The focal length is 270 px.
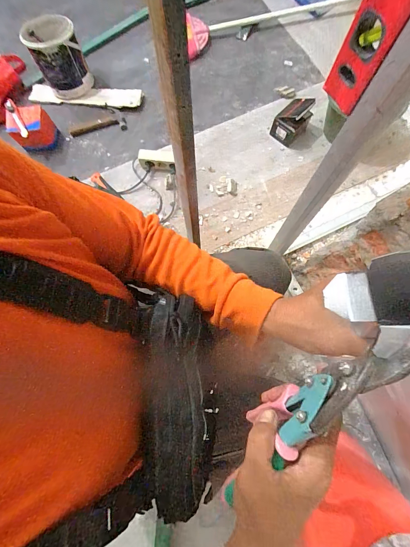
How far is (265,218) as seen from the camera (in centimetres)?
94.2

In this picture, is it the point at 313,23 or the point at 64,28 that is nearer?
the point at 64,28

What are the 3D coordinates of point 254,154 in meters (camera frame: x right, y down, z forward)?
(0.190, -0.451, 1.014)

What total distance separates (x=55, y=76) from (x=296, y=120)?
0.907 metres

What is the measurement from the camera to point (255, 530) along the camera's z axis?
8.98 inches

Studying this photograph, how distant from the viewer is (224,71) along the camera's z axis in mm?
1093

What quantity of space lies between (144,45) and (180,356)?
4.270 ft

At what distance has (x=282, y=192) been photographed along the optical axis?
0.968 metres

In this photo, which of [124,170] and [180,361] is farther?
[124,170]

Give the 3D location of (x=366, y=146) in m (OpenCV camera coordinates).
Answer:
(0.235, -0.184, 0.389)

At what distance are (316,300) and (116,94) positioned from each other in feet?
3.853

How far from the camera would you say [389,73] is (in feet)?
0.965

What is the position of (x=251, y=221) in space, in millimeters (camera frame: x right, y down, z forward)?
(163, -184, 940)

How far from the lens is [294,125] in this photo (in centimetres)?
93.8

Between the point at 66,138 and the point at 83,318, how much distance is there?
1086 millimetres

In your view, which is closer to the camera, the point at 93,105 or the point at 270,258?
the point at 270,258

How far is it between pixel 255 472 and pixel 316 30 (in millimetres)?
1714

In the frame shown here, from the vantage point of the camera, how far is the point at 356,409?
0.676m

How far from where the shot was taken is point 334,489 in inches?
17.89

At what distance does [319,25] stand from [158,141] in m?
0.961

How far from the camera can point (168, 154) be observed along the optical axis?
947mm

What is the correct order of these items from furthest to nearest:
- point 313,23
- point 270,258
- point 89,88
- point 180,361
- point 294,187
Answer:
point 313,23
point 89,88
point 294,187
point 270,258
point 180,361

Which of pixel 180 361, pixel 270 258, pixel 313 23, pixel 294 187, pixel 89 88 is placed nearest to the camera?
pixel 180 361
